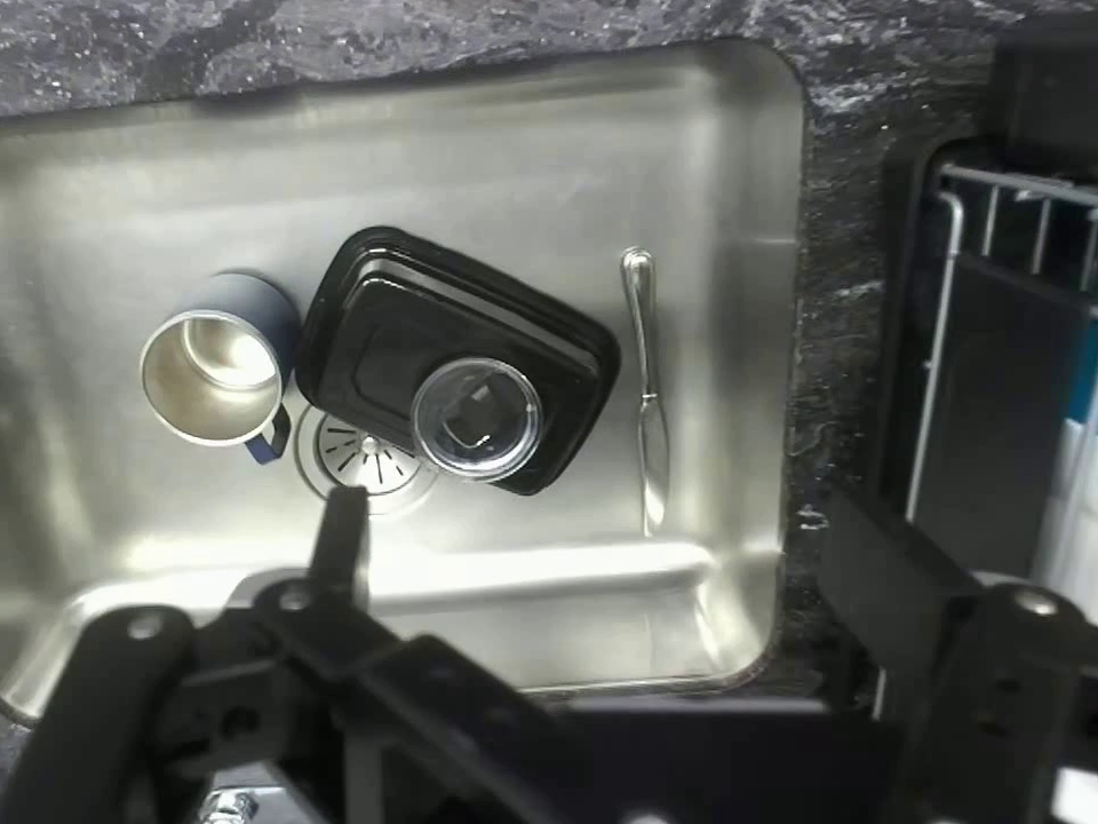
As the crow flies, the black container at [447, 333] to the cup at [267, 308] is 12 cm.
The physical width of the cup comes out to 10 cm.
Measured from the camera, the knife is 62 cm away.
